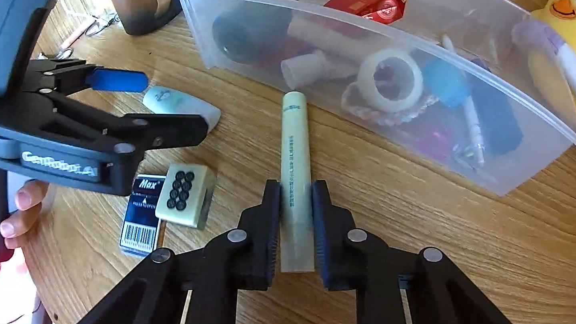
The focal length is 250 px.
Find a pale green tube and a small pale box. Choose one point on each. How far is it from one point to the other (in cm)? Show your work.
Pale green tube: pixel (295, 166), depth ≈ 12.6 cm
Small pale box: pixel (183, 196), depth ≈ 11.7 cm
Gap across the image ≈ 6.0 cm
Depth gap = 12.6 - 11.7 = 0.9 cm
Total distance = sqrt(gap across the image^2 + depth gap^2) = sqrt(6.0^2 + 0.9^2) = 6.1 cm
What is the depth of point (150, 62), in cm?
22.1
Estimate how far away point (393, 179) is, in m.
0.133
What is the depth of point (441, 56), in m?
0.084
